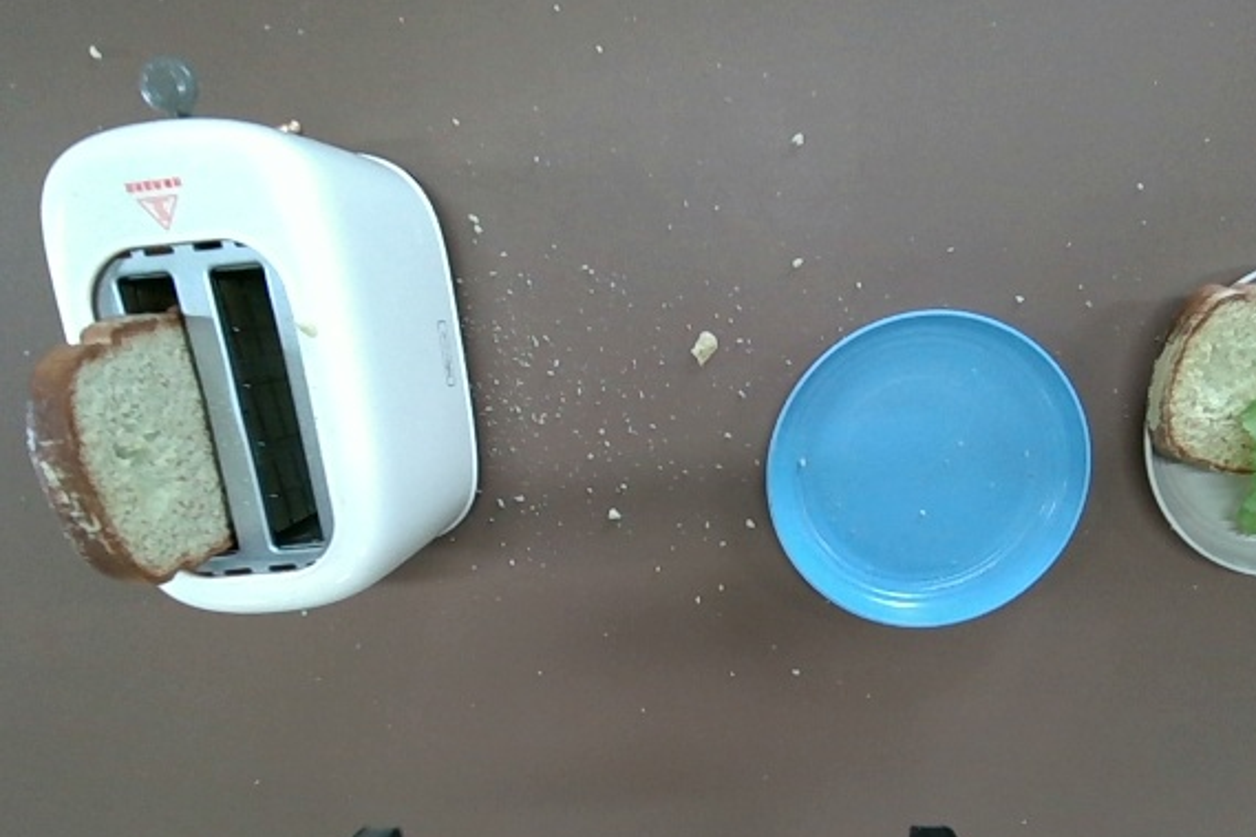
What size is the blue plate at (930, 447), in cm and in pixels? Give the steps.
Real size ≈ 19.7 cm
Edge pixels: (767, 468), (1089, 468)
Size in the image = 1089 − 767 = 322 px
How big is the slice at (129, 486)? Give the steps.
Real size ≈ 10.5 cm
Edge pixels: (95, 325), (150, 582)
Size in the image = √((150 − 95)² + (582 − 325)²) = 263 px
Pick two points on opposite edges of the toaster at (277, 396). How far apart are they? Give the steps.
Real size ≈ 21.4 cm
Edge pixels: (217, 120), (322, 603)
Size in the image = √((322 − 217)² + (603 − 120)²) = 494 px
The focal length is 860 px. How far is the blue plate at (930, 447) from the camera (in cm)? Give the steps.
Depth = focal length × real size / size in the image = 860 × 19.7 / 322 = 52.6 cm
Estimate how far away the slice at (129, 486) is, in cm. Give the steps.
Depth = focal length × real size / size in the image = 860 × 10.5 / 263 = 34.3 cm
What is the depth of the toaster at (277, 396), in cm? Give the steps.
Depth = focal length × real size / size in the image = 860 × 21.4 / 494 = 37.3 cm
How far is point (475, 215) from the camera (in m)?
0.510
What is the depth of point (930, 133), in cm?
49.3
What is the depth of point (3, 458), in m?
0.556
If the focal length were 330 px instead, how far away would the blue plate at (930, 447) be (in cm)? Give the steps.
Depth = focal length × real size / size in the image = 330 × 19.7 / 322 = 20.2 cm
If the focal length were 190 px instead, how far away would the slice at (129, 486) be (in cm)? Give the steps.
Depth = focal length × real size / size in the image = 190 × 10.5 / 263 = 7.6 cm
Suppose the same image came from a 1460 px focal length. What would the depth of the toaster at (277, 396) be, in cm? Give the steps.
Depth = focal length × real size / size in the image = 1460 × 21.4 / 494 = 63.2 cm
